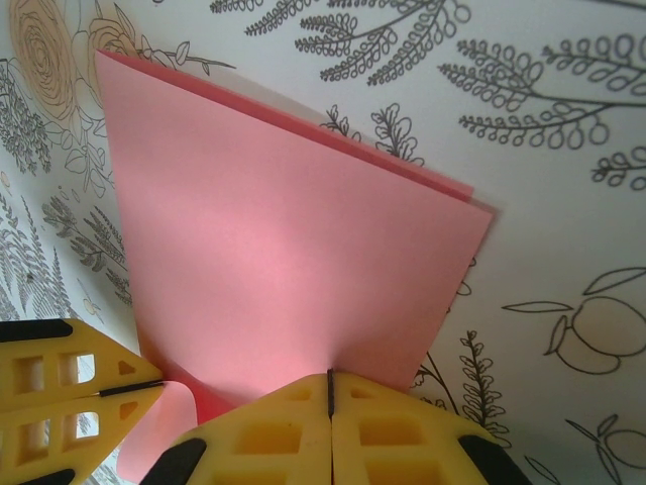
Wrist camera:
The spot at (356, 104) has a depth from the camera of 6.6 centimeters.
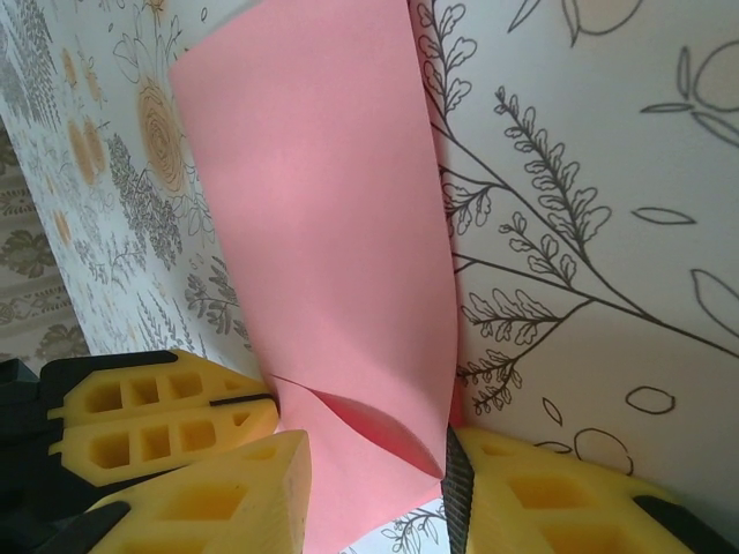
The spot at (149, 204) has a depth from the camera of 20.4 centimeters.
